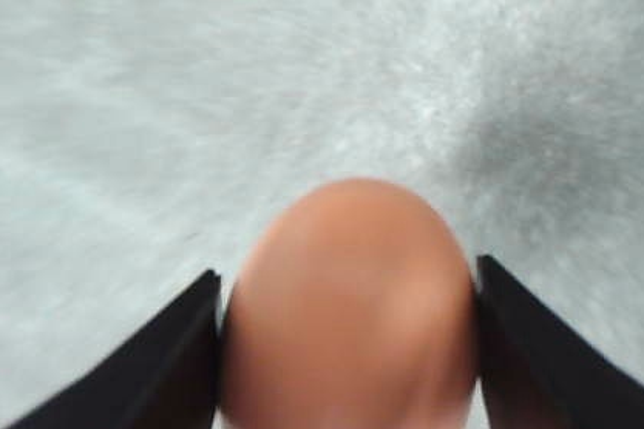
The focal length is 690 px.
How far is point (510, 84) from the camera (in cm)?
20.1
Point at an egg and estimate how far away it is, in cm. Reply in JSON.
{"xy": [351, 344], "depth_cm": 9.7}
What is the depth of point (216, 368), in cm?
10.8
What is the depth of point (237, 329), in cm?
10.5
